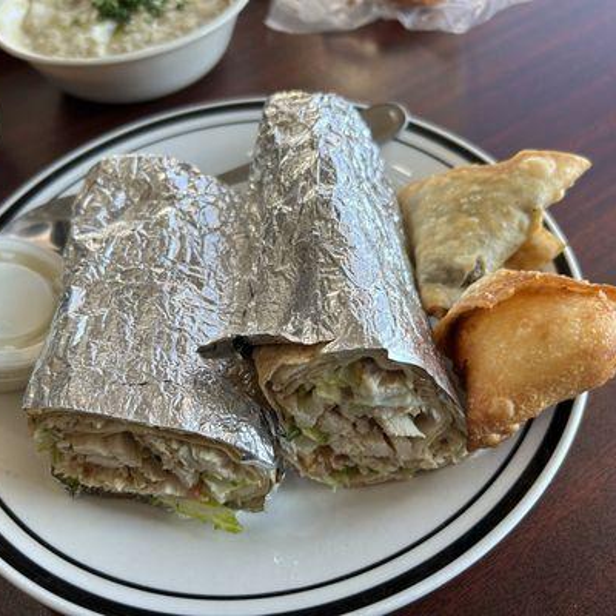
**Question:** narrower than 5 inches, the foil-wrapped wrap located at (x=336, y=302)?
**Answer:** yes

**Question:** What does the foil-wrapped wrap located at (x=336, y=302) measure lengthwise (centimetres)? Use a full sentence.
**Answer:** Judging from the image, the foil-wrapped wrap located at (x=336, y=302) is about 13.7 centimetres long.

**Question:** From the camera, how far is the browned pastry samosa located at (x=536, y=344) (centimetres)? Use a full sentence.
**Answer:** Measured from the camera, the browned pastry samosa located at (x=536, y=344) is 36.6 centimetres away.

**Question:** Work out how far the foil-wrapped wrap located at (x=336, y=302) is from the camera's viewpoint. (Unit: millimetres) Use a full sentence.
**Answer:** The foil-wrapped wrap located at (x=336, y=302) has a depth from the camera of 361 millimetres.

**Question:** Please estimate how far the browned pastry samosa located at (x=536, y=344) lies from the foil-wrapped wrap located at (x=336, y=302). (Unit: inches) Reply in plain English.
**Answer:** Straight-line distance, the browned pastry samosa located at (x=536, y=344) to the foil-wrapped wrap located at (x=336, y=302): 2.7 inches.

